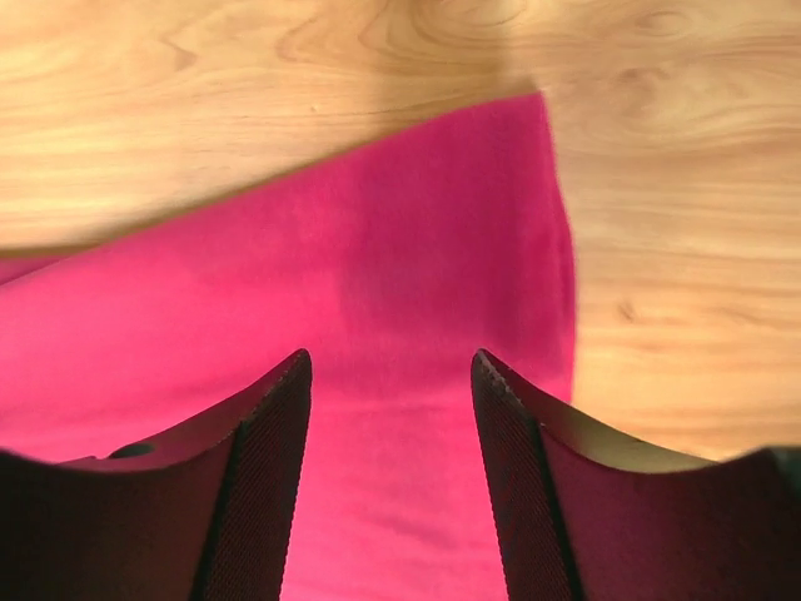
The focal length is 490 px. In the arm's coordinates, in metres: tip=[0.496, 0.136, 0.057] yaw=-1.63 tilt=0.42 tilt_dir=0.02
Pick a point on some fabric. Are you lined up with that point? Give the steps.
Fabric: at (416, 251)
Going straight down, the gripper lands at: (395, 316)
Offset right in the image ≈ 0.008 m
Offset up in the image ≈ 0.025 m
Image right, in the arm's axes = (cos(yaw), sin(yaw)) = (cos(-1.63), sin(-1.63)) = (-0.059, -0.998)
Image up, in the arm's axes = (-sin(yaw), cos(yaw)) = (0.998, -0.059)
Move = offset right * image right + offset up * image up = 0.008 * (-0.059, -0.998) + 0.025 * (0.998, -0.059) = (0.024, -0.009) m
Goal = tip + move = (0.496, 0.136) + (0.024, -0.009) = (0.520, 0.127) m
Length of the move = sqrt(0.024^2 + (-0.009)^2) = 0.026 m
Lined up (within 0.02 m)? 0.026 >= 0.02, so no
